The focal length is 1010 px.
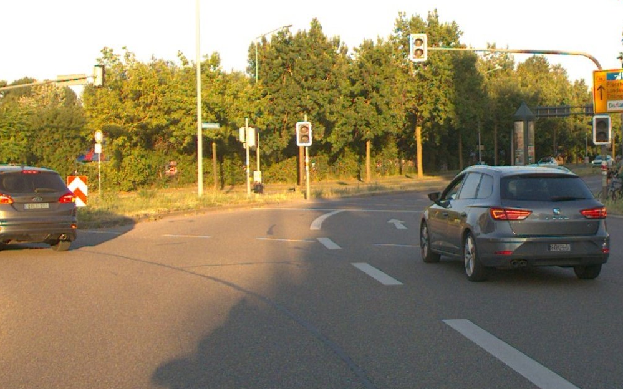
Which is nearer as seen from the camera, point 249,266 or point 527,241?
point 527,241

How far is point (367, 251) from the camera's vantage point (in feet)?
56.0

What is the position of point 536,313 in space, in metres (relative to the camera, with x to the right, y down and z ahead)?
(2.22, 1.13, 9.84)

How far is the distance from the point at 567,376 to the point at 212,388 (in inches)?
96.3

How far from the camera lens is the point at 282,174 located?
256 feet

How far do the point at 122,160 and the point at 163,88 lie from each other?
16.6 feet

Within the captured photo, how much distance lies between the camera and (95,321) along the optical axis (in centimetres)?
978

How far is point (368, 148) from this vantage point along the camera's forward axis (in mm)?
79400

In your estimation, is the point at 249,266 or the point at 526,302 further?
the point at 249,266

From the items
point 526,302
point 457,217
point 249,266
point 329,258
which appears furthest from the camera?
point 329,258

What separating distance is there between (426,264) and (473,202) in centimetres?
199

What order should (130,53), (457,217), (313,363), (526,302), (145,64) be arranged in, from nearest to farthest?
1. (313,363)
2. (526,302)
3. (457,217)
4. (130,53)
5. (145,64)

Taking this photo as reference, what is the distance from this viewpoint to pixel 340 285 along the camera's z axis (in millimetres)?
12236

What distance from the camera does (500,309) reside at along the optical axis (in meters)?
10.2

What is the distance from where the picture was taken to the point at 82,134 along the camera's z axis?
60.6 meters

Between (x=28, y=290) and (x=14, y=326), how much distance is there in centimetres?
276

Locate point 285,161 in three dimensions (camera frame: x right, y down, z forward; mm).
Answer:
(-1949, -2471, 78702)

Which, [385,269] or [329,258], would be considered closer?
[385,269]

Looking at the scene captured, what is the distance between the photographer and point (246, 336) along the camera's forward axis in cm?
876

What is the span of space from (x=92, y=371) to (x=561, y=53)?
100ft

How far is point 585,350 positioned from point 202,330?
11.1 feet

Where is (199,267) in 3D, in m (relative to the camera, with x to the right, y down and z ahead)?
(-1.62, 1.01, 14.93)

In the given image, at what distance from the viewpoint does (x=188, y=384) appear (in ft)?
22.7
